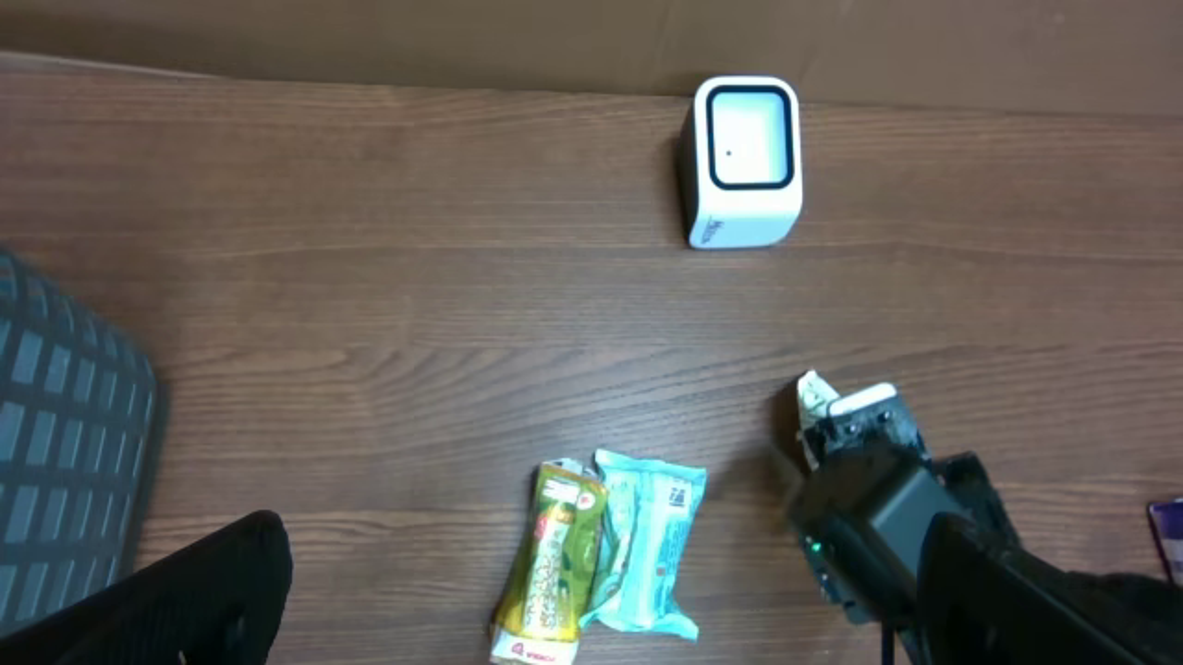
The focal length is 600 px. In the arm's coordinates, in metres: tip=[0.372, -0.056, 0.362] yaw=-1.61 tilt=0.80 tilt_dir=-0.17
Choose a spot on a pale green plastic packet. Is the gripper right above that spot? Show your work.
Pale green plastic packet: at (655, 488)
Going straight down, the gripper lands at: (523, 542)
Gap right in the image ≈ 0.095 m
Gap up in the image ≈ 0.040 m
Image right, in the arm's axes = (cos(yaw), sin(yaw)) = (cos(-1.61), sin(-1.61)) = (-0.039, -0.999)
Image up, in the arm's axes = (-sin(yaw), cos(yaw)) = (0.999, -0.039)
Move = gap right × image right + gap up × image up = 0.095 × (-0.039, -0.999) + 0.040 × (0.999, -0.039) = (0.036, -0.096) m
Target = tip + move = (0.372, -0.056) + (0.036, -0.096) = (0.408, -0.152) m
Distance to move = √(0.036² + (-0.096)²) = 0.103 m
Lined up (within 0.02 m)? 0.103 ≥ 0.02, so no
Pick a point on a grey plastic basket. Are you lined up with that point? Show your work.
Grey plastic basket: at (80, 388)
Going straight down, the gripper lands at: (523, 542)
Gap right in the image ≈ -0.252 m
Gap up in the image ≈ 0.077 m
Image right, in the arm's axes = (cos(yaw), sin(yaw)) = (cos(-1.61), sin(-1.61)) = (-0.039, -0.999)
Image up, in the arm's axes = (-sin(yaw), cos(yaw)) = (0.999, -0.039)
Move = gap right × image right + gap up × image up = -0.252 × (-0.039, -0.999) + 0.077 × (0.999, -0.039) = (0.087, 0.249) m
Target = tip + move = (0.372, -0.056) + (0.087, 0.249) = (0.459, 0.193) m
Distance to move = √(0.087² + 0.249²) = 0.264 m
Lined up (within 0.02 m)? 0.264 ≥ 0.02, so no
